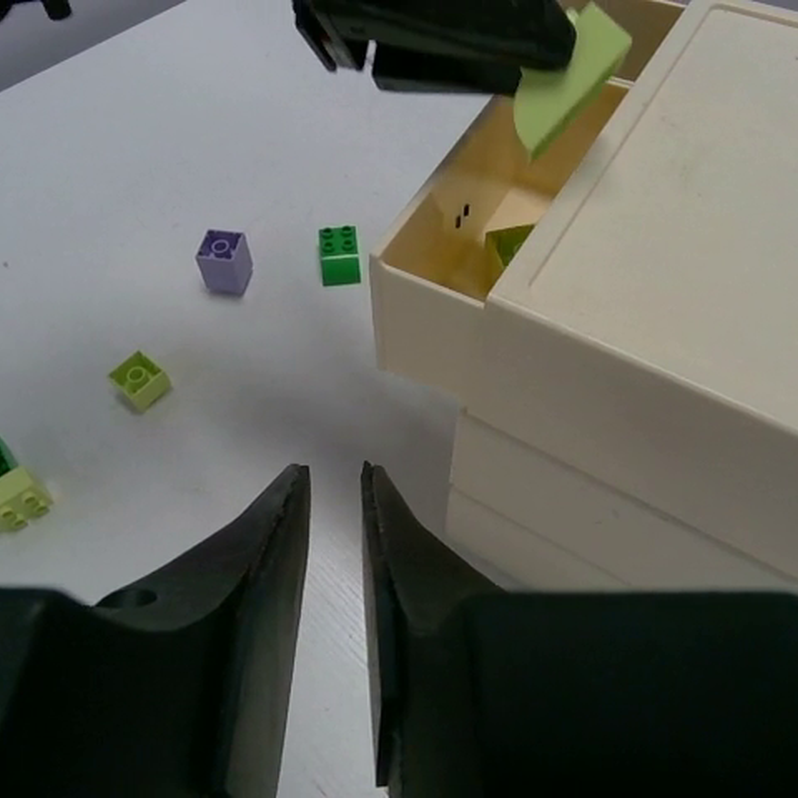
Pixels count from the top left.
Turn this picture upside down. Is the purple lego at (223, 258) then on the left or right of the pale yellow-green lego at (14, 499)? left
To correct an aim that landed on the pale yellow-green lego at (14, 499) when the purple lego at (223, 258) was the target, which way in the image should it move, left or right? right
Suppose the image is mirrored top-to-bottom; is the pale yellow-green lego at (14, 499) then positioned lower in it than the green lego at (338, 241)? no
